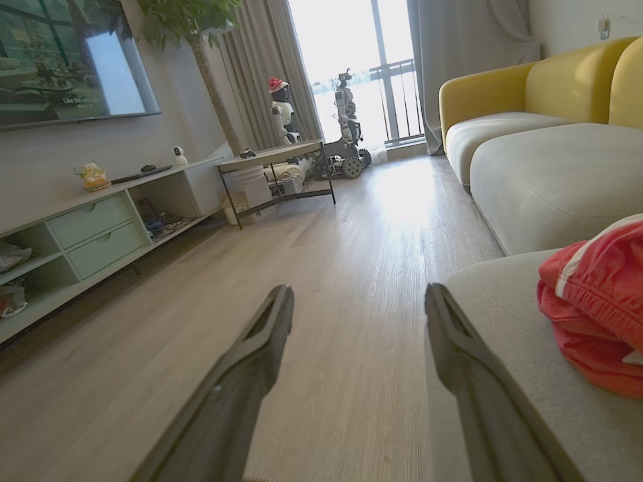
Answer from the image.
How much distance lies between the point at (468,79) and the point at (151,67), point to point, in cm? around 250.4 centimetres
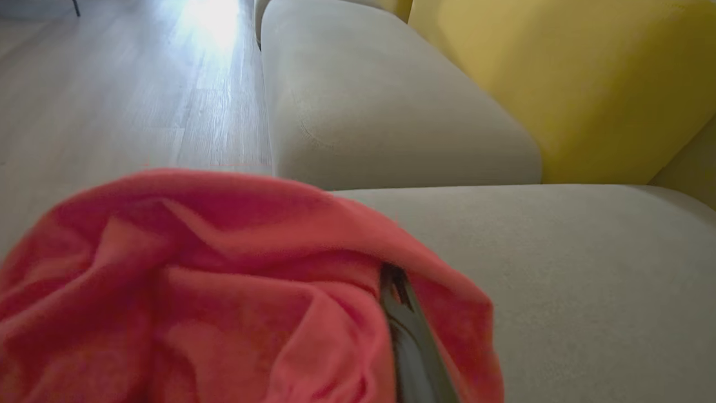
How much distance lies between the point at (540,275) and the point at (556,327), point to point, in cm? around 6.8 centimetres
